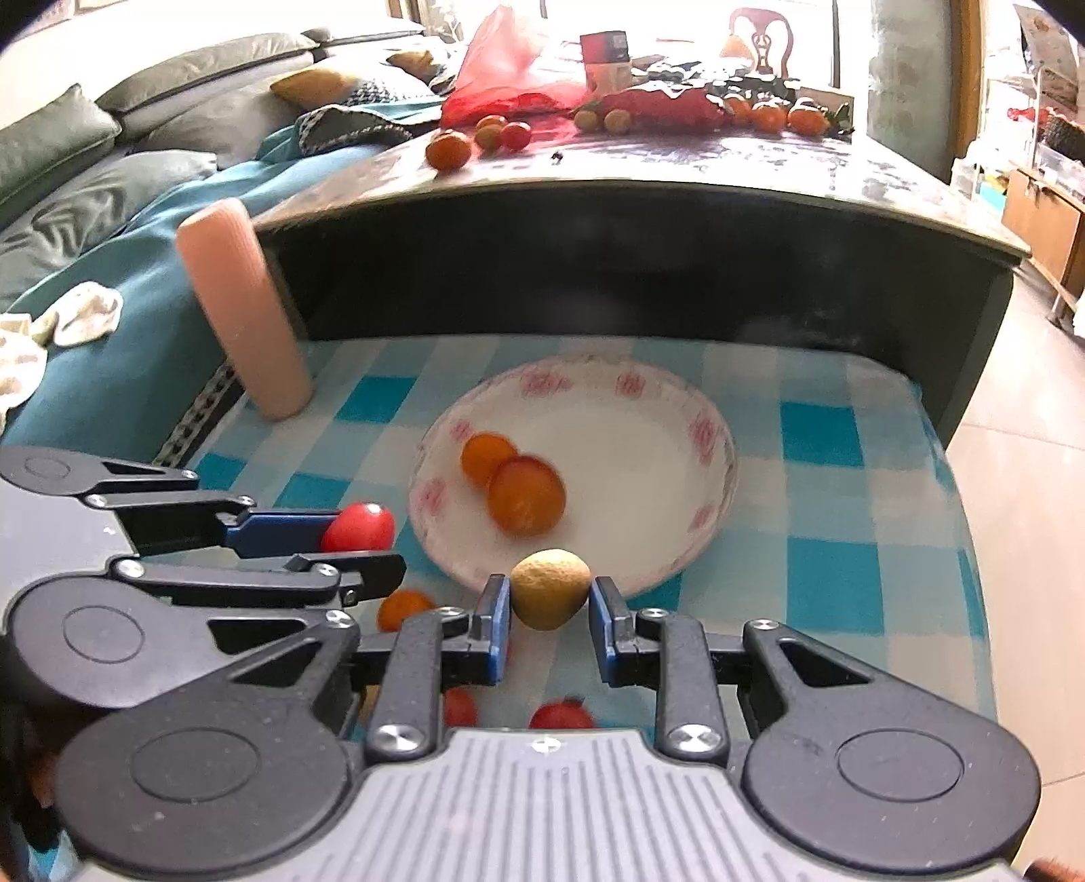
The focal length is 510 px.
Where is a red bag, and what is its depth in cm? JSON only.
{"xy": [516, 68], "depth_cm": 56.8}
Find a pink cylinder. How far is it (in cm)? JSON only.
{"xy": [245, 313], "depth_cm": 31.9}
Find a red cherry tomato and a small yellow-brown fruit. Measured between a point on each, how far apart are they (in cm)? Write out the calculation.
Red cherry tomato: at (358, 528), depth ≈ 18.3 cm
Small yellow-brown fruit: at (550, 587), depth ≈ 13.6 cm
Offset in the image plane ≈ 7.3 cm
Depth offset = 18.3 - 13.6 = 4.7 cm
Straight-line distance = sqrt(offset in the image plane^2 + depth offset^2) = sqrt(7.3^2 + 4.7^2) = 8.7 cm
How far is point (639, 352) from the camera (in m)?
0.37
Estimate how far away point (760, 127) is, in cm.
43.8
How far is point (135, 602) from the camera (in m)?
0.08
